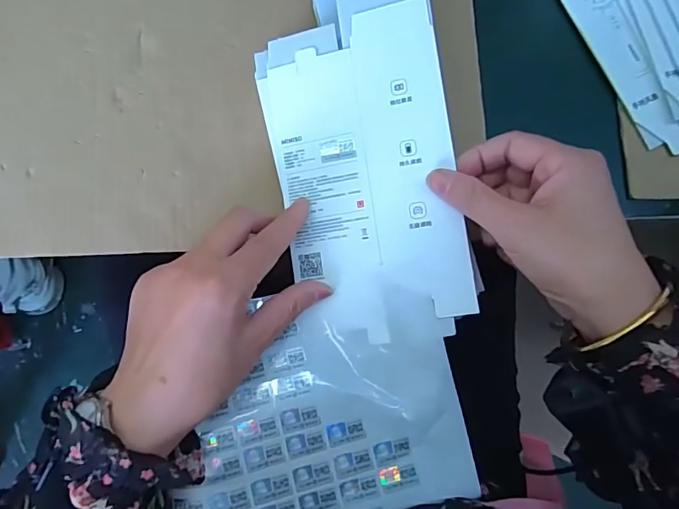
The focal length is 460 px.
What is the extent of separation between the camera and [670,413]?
268mm

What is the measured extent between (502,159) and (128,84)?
0.278 m

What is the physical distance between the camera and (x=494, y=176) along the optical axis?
0.314m

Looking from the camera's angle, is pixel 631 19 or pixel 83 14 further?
pixel 631 19

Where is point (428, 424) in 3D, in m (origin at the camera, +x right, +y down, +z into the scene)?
(0.057, 0.110, 0.302)

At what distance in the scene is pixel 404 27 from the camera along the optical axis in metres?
0.312

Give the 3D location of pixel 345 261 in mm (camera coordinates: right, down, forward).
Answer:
(3, 4, 316)

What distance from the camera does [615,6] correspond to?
402 mm

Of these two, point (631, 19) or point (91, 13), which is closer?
point (91, 13)

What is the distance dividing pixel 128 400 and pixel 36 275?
0.823m

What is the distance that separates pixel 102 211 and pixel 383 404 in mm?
241

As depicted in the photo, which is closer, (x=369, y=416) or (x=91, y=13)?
(x=369, y=416)

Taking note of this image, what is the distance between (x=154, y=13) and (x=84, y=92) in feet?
0.273

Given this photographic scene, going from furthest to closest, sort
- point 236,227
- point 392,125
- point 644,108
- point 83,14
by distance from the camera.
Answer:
point 644,108, point 83,14, point 392,125, point 236,227

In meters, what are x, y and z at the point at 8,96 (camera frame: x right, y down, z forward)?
(-0.245, -0.117, 0.325)

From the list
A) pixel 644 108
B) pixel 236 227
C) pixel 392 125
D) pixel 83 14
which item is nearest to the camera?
pixel 236 227

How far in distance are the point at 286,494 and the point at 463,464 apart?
116mm

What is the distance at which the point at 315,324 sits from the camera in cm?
31.1

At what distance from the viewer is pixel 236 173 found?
0.347m

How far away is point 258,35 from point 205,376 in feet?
0.859

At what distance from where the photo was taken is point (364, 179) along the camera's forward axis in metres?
0.314

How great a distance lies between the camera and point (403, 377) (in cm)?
30.6

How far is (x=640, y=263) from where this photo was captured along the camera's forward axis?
253 millimetres
